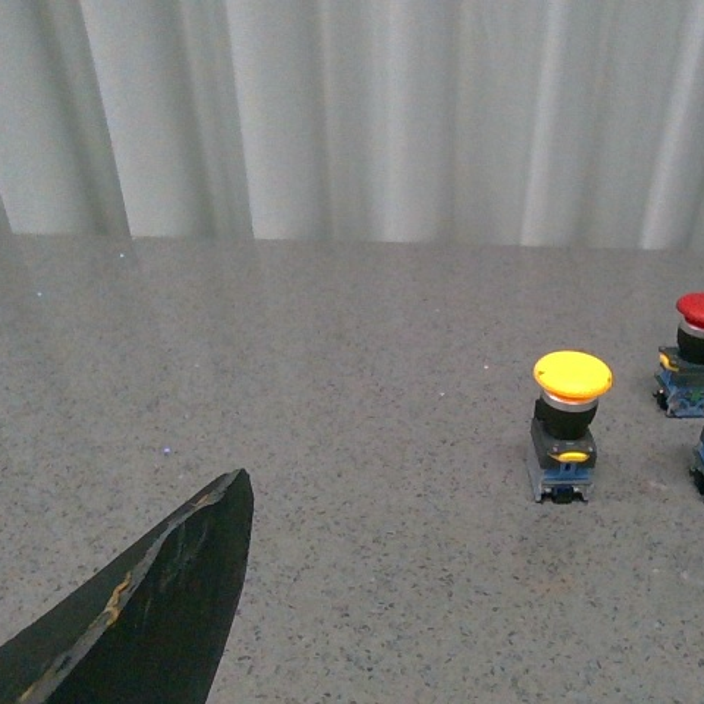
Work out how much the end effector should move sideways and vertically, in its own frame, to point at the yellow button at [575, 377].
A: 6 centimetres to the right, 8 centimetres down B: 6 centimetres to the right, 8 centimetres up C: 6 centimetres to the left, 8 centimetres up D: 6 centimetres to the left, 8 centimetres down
A
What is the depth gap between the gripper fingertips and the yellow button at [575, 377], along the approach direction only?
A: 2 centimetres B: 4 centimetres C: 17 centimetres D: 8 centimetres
C
